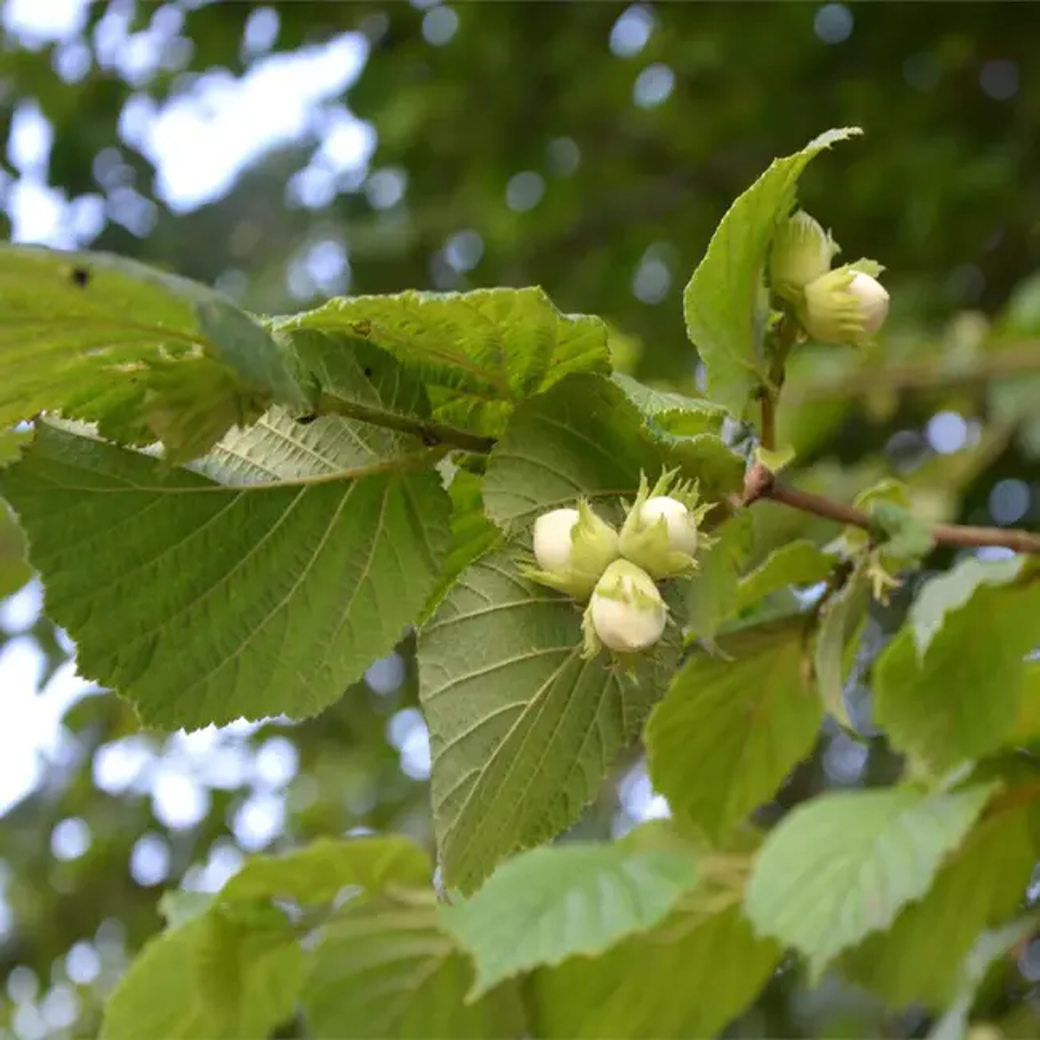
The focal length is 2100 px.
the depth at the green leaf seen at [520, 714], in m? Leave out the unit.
0.465

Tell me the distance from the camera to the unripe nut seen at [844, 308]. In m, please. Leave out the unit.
0.474

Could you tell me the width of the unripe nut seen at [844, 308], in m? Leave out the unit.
0.018

